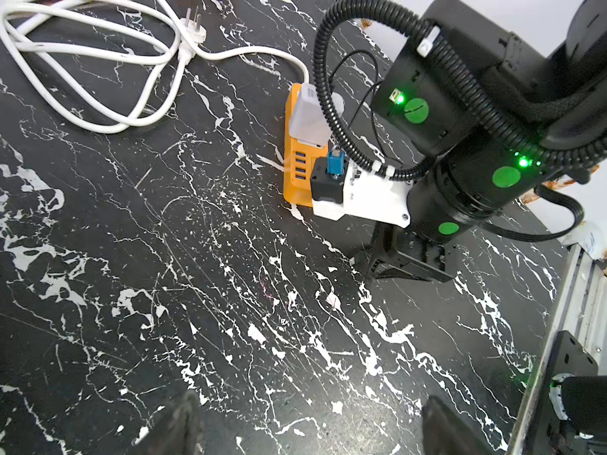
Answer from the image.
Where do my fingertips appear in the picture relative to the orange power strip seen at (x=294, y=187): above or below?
below
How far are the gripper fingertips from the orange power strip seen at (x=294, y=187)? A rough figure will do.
approx 10 in
